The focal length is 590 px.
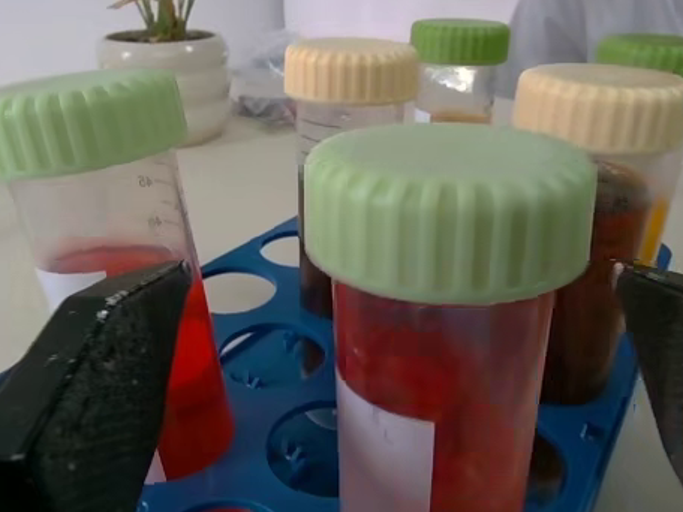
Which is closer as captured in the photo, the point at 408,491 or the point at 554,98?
the point at 408,491

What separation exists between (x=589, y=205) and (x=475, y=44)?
5.80 inches

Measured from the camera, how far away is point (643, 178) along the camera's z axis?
126 mm

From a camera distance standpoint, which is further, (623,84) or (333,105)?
(333,105)

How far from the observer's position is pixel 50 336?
0.068 m

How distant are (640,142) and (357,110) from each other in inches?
2.65

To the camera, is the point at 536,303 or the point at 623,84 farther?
the point at 623,84

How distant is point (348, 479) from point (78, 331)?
0.153ft

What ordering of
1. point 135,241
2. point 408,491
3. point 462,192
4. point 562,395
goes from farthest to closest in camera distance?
point 562,395
point 135,241
point 408,491
point 462,192

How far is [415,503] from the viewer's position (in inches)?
3.43

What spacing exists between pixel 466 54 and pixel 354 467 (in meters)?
0.156

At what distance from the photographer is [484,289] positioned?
0.221ft

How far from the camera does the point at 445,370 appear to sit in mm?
76

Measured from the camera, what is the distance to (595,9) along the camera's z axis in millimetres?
709

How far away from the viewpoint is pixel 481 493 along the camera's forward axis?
87 mm

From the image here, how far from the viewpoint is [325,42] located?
0.521 ft

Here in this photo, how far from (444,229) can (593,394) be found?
0.104 metres

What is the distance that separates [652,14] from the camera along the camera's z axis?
679 mm

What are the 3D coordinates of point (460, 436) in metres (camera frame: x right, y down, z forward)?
(0.016, 0.025, 0.082)

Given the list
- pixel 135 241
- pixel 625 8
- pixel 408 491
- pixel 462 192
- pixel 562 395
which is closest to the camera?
pixel 462 192

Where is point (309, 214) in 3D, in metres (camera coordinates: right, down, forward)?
(-0.004, -0.005, 0.076)

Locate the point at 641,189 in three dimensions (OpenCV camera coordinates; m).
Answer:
(0.065, -0.015, 0.128)

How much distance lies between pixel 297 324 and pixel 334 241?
10.5 cm
